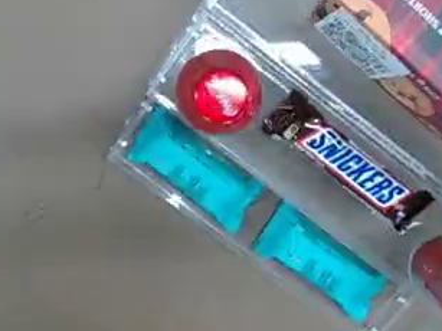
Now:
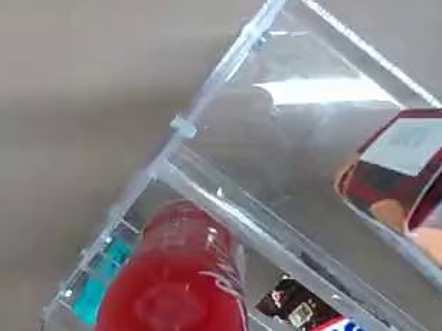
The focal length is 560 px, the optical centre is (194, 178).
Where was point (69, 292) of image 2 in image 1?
[125, 143]
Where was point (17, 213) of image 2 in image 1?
[86, 90]
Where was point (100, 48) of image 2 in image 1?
out of view
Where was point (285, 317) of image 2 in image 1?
[281, 134]
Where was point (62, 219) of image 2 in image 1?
[119, 94]
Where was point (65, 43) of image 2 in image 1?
out of view
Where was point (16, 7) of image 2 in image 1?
out of view
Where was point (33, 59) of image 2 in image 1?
out of view
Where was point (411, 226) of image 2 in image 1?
out of view
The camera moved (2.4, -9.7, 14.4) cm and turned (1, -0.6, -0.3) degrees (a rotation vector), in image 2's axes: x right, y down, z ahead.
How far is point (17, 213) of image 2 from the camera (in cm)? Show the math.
In image 1: (86, 90)
Lens distortion: small
Corrected for the turn = (86, 90) rotated by (-1, 0.6, 0.3) degrees = (93, 100)
Parallax in y = 100 - 213 = -113 px
Pixels from centre = 100 - 178 = -78 px
Depth = (focal length * move down - pixels from centre * move ahead) / parallax = (560 * (-9.7) - (-78) * 14.4) / (-113) = (-5432 - (-1123.2)) / (-113) = -4308.8 / (-113) = 38.1 cm
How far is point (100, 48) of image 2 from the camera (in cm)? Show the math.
In image 1: out of view, so can't triangulate
Depth: about 35.5 cm
